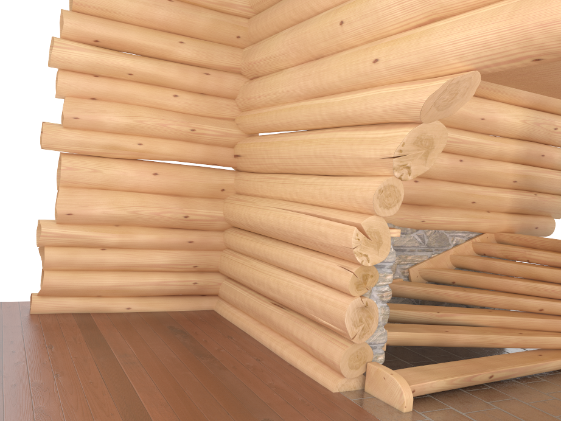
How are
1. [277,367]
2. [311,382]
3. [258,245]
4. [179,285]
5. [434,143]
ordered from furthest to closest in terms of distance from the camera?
[179,285]
[258,245]
[277,367]
[311,382]
[434,143]

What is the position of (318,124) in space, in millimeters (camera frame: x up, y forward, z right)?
(896, 5630, 396)

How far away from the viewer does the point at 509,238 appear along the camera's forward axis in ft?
23.7

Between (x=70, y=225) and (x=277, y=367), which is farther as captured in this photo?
(x=70, y=225)

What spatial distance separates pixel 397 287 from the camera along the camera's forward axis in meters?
6.43

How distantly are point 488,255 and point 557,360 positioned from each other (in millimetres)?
1700

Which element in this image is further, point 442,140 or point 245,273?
point 245,273

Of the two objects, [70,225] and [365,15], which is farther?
[70,225]

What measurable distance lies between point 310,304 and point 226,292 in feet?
7.49

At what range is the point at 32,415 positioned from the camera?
3875 millimetres

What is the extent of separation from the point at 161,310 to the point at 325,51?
3943 millimetres

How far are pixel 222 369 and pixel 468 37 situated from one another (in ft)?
11.8

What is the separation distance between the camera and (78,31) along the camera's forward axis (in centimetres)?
637

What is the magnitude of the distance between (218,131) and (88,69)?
1.78m

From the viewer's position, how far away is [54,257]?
653 centimetres

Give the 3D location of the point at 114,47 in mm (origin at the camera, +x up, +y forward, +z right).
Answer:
(1997, 6663, -2042)

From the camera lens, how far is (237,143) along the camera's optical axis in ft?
24.5

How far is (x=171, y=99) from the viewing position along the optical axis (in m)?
7.00

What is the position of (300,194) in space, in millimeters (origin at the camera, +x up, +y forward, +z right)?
(174, 5860, 222)

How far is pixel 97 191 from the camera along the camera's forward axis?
672 centimetres

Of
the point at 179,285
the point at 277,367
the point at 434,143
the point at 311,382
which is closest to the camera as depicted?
the point at 434,143

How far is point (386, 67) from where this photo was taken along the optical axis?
4.54 m

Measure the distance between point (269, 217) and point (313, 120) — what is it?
120 cm
